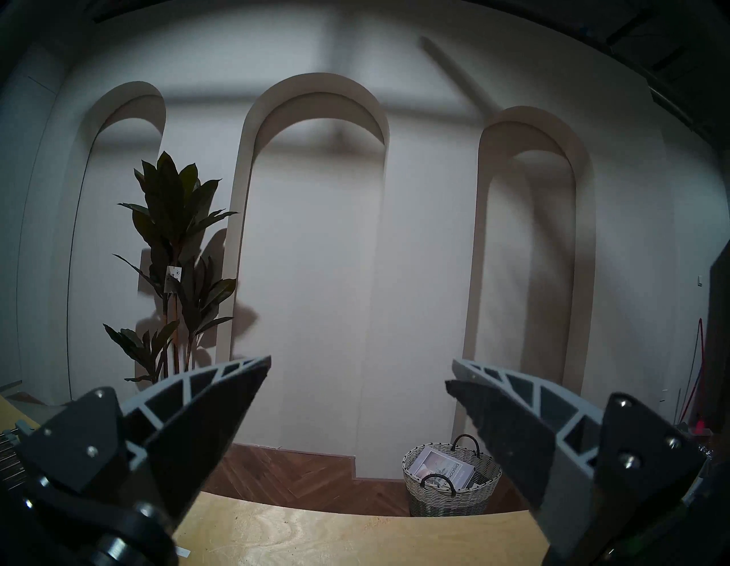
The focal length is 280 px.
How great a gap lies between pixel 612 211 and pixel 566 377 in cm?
107.7

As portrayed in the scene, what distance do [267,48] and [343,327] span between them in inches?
66.94

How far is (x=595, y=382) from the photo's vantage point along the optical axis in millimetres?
1457

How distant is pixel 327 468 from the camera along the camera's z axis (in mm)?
1469

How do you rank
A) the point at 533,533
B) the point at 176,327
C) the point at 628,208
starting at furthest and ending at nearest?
the point at 628,208 → the point at 176,327 → the point at 533,533

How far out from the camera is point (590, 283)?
1.496 metres

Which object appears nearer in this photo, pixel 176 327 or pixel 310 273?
pixel 176 327

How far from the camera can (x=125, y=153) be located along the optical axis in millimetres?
1551

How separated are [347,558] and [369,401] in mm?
1231

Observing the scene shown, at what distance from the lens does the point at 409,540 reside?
27.8 cm

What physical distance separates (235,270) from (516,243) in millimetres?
1687

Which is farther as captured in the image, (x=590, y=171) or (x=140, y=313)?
(x=590, y=171)

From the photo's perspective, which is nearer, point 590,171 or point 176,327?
point 176,327

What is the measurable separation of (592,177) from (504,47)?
0.990 meters

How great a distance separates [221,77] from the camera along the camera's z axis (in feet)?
4.589

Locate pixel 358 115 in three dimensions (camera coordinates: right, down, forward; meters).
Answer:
(-0.020, -1.023, 1.616)

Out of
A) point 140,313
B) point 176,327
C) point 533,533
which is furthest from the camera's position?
point 140,313

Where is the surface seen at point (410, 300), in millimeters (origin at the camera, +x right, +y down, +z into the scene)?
(253, 89, 1434)

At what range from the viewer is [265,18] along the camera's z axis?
1.413m

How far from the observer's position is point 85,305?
1536 mm

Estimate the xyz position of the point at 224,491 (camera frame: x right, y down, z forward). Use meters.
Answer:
(-0.648, 0.984, 1.155)

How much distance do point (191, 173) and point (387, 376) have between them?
4.353 feet

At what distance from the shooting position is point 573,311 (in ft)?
5.298
